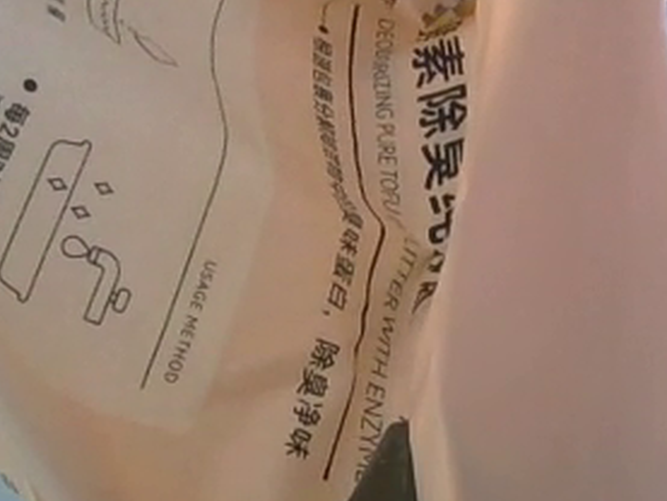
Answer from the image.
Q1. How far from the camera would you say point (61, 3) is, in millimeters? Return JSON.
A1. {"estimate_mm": 174}

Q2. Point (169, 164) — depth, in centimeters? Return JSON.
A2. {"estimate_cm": 18.0}

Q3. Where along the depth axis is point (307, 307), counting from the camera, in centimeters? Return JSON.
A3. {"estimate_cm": 18.1}

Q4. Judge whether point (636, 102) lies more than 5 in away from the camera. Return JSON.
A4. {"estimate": false}

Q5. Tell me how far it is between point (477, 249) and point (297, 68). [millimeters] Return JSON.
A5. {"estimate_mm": 124}

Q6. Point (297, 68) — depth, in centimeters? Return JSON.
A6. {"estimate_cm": 20.6}

